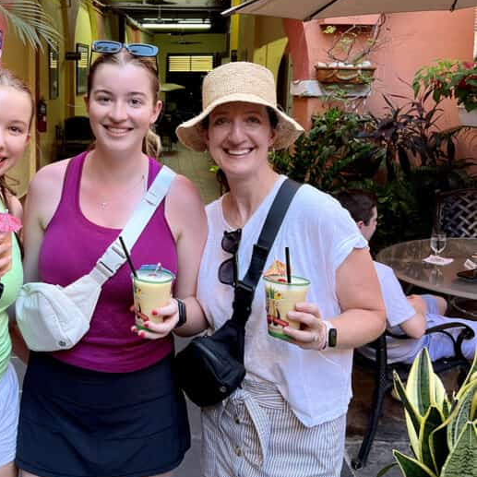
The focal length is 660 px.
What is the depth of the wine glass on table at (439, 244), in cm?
416.8
